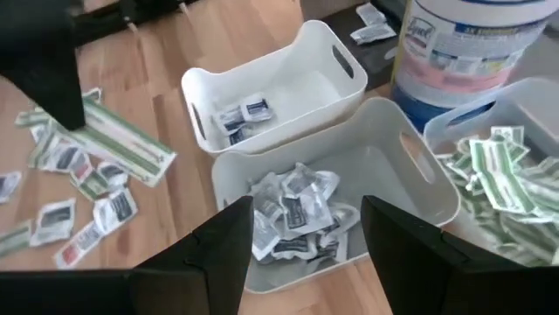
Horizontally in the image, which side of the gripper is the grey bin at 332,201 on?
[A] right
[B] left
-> A
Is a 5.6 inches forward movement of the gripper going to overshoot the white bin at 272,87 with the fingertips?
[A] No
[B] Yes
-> A
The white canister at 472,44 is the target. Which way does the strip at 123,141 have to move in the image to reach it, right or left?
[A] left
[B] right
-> B
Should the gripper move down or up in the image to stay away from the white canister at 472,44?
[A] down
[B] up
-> A
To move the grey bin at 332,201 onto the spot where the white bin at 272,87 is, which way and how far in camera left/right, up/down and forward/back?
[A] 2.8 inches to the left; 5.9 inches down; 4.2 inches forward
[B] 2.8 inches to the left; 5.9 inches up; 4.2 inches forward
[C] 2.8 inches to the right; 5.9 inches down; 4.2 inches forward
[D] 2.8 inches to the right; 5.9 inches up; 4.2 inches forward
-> B
